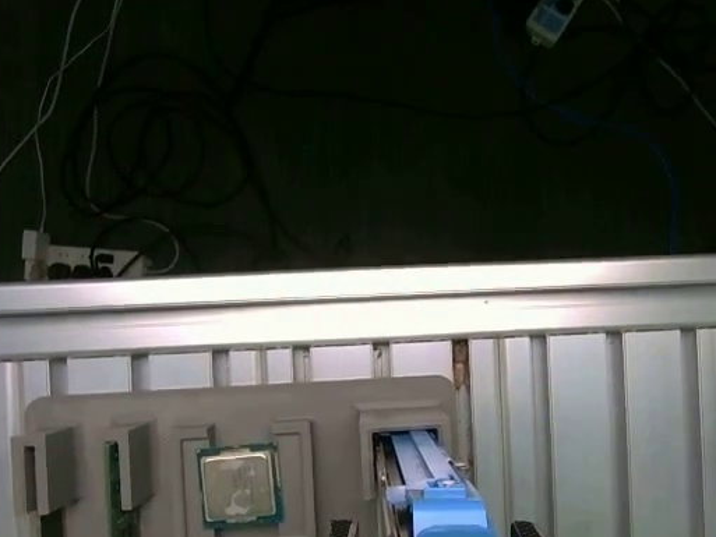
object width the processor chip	1.5 in
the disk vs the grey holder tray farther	the grey holder tray
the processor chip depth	9.9 in
